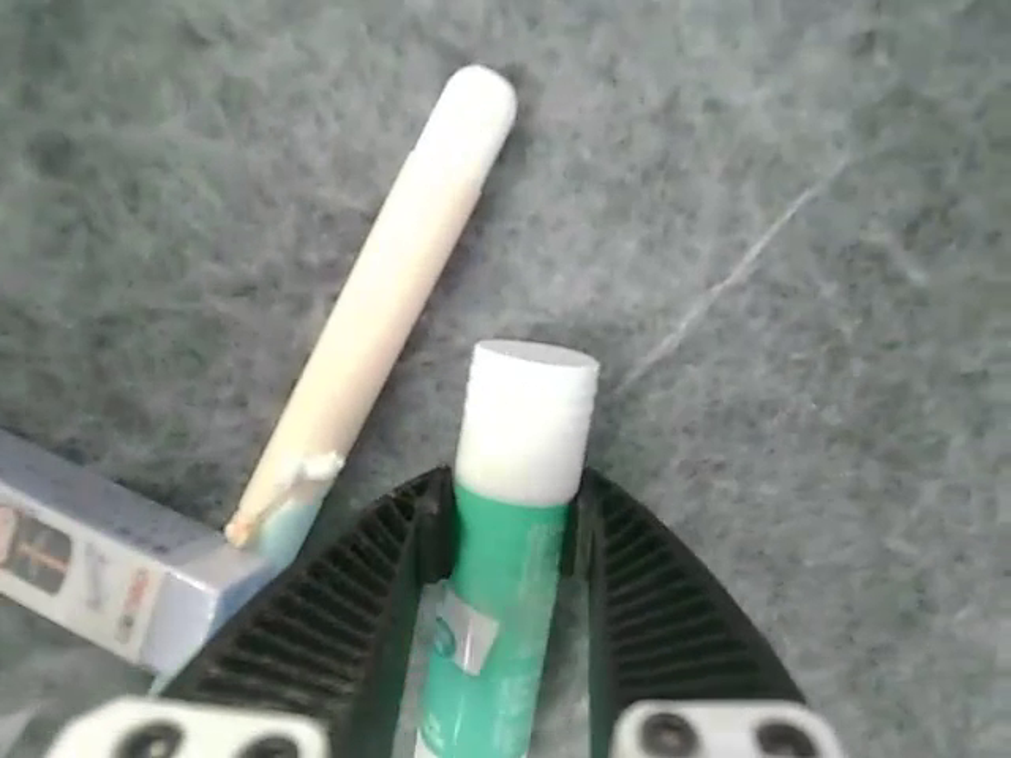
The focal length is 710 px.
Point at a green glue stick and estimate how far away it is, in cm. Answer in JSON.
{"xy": [503, 575], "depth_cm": 11.0}
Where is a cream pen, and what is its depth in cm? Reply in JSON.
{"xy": [387, 300], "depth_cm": 11.2}
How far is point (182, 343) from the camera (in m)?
0.12
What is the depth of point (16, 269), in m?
0.12
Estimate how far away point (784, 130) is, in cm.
11.6
